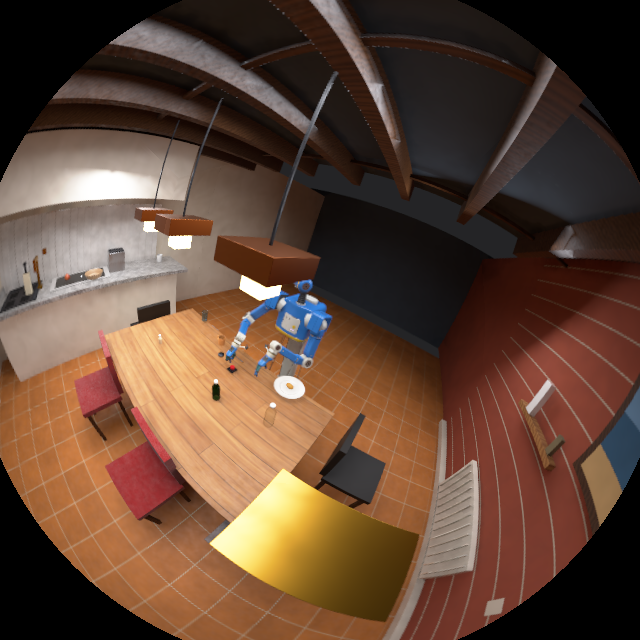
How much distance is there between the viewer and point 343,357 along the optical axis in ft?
12.278

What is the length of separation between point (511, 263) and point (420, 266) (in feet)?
9.596

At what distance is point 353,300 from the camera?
6.634 meters

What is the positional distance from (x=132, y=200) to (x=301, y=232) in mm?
4900

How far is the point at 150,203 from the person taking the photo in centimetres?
210.7

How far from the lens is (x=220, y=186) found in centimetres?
304.9

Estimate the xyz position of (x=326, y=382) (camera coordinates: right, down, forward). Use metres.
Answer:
(0.096, 0.922, 3.001)

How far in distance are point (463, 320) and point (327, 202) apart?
539.3 cm

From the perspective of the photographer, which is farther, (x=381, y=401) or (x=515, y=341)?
(x=381, y=401)

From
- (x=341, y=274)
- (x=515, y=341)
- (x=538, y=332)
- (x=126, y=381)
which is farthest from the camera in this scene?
(x=341, y=274)

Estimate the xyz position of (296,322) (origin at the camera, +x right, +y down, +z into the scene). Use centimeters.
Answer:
(-19.0, 2.0, 169.2)

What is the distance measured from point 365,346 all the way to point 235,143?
14.203 ft

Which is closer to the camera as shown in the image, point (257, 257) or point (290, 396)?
point (257, 257)

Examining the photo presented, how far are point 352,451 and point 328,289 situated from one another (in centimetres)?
580.4

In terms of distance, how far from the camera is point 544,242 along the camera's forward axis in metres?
1.014

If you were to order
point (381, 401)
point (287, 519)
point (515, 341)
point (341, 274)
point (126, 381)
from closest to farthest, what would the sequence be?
point (287, 519) → point (126, 381) → point (515, 341) → point (381, 401) → point (341, 274)

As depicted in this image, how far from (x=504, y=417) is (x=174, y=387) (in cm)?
303.4

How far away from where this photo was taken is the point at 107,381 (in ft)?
3.705

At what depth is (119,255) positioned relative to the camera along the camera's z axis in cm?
179.8

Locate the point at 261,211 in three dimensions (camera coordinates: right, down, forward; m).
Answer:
(-1.359, -2.521, 4.301)

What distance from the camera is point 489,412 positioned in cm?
173.9

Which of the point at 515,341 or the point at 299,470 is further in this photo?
the point at 515,341

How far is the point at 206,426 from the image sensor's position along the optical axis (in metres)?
1.079
